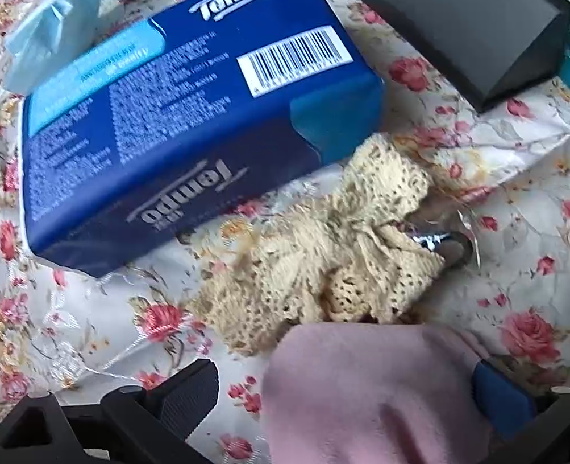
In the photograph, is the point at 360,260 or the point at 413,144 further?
the point at 413,144

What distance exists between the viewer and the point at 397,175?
0.158 metres

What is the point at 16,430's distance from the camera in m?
0.075

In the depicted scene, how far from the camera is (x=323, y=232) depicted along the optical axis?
0.494 ft

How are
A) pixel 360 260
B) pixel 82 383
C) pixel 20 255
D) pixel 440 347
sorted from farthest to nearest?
pixel 20 255 > pixel 82 383 > pixel 360 260 > pixel 440 347

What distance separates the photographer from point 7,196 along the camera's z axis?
0.241 metres

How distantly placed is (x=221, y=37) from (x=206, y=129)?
44mm

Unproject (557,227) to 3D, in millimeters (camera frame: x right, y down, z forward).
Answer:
(123, -4, 165)

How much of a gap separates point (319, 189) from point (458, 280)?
0.239ft

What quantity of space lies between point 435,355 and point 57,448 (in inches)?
4.40

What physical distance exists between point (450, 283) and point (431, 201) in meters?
0.036

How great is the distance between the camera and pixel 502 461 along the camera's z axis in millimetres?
60

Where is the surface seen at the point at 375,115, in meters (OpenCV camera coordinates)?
(0.035, -0.047, 0.164)

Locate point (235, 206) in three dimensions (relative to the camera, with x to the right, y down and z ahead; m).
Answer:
(-0.023, -0.012, 0.194)

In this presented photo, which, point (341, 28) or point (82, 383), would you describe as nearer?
point (341, 28)

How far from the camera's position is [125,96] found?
16.0 centimetres

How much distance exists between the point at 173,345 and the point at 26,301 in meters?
0.105

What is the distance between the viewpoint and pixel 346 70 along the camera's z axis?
0.472ft

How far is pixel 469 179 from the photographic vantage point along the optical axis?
173 millimetres

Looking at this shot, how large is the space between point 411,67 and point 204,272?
14.8 centimetres

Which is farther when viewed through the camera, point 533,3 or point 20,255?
point 20,255

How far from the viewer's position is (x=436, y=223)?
0.514ft

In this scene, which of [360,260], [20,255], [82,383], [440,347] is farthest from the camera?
[20,255]
